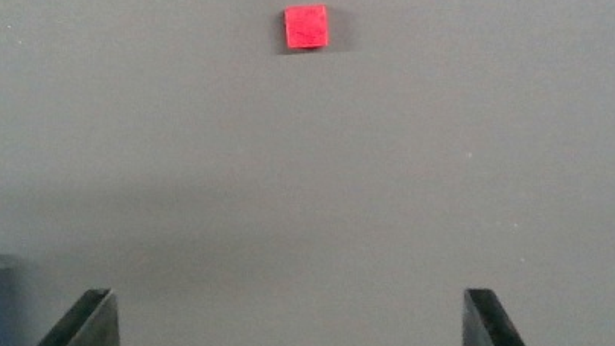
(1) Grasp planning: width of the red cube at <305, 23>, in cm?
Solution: 3.8 cm
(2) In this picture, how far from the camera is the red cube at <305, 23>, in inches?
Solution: 20.6 in
